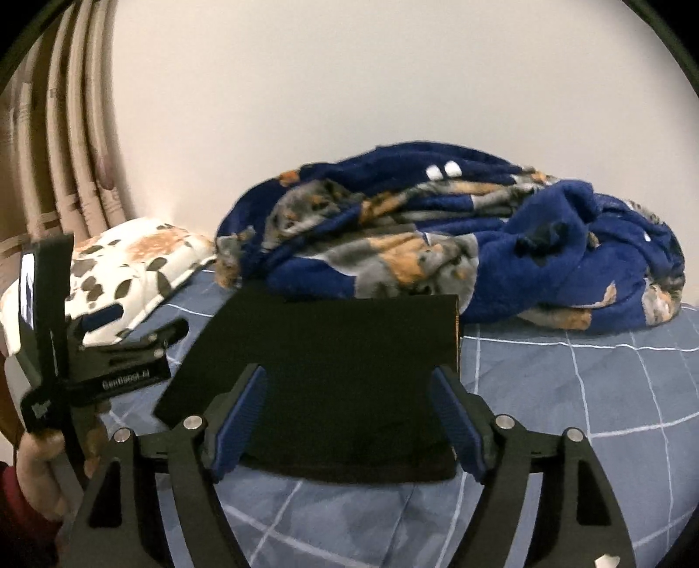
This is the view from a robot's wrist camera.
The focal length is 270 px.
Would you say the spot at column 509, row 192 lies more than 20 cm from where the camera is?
yes

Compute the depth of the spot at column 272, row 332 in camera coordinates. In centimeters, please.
27.1 cm

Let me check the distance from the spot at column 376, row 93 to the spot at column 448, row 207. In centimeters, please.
23.8 cm

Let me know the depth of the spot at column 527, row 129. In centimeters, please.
28.8 cm

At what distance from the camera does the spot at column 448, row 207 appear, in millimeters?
289 mm

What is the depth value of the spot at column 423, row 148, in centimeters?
30.9 cm

